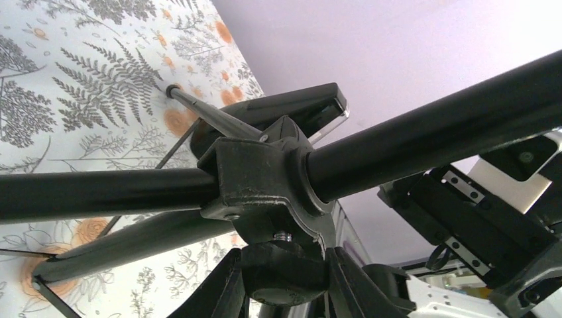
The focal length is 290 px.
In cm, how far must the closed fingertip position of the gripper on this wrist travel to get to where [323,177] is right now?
3.1

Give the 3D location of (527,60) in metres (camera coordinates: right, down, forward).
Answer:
(0.469, -0.187, 0.543)

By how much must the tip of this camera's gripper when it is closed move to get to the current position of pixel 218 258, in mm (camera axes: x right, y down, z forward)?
(-82, 91, 263)

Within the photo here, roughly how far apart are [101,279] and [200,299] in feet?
0.768

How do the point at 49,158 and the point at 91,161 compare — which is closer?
the point at 49,158

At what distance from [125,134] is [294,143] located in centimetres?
27.1

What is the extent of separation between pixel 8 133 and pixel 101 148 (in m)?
0.070

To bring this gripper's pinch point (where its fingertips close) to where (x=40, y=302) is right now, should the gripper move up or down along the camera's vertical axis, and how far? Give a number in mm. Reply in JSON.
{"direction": "down", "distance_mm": 68}

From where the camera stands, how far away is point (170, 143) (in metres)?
0.358

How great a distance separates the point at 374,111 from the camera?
65.8 centimetres

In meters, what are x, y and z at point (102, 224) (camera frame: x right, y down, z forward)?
(-0.161, 0.060, 0.255)

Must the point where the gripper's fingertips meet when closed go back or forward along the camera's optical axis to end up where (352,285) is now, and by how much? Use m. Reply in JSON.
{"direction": "back", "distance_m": 0.028}

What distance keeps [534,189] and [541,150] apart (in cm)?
3.1

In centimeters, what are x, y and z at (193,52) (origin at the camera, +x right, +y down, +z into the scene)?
(-14.6, -17.4, 46.8)

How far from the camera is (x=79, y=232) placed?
0.238m

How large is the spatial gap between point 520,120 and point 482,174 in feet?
0.696

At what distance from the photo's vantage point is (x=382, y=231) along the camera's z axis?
790mm

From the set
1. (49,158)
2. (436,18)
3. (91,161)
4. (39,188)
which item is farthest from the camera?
(436,18)

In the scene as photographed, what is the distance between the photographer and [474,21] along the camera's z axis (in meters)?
0.539

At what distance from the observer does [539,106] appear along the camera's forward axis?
0.069 m

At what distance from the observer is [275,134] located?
4.71 inches

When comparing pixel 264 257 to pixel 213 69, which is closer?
pixel 264 257

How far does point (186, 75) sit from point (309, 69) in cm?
31.3

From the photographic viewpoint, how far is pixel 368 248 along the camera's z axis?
32.36 inches

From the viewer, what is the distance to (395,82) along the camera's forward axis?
0.620 metres

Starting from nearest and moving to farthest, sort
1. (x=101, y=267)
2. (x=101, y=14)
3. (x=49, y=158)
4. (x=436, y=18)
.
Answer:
1. (x=101, y=267)
2. (x=49, y=158)
3. (x=101, y=14)
4. (x=436, y=18)

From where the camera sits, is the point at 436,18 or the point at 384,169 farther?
the point at 436,18
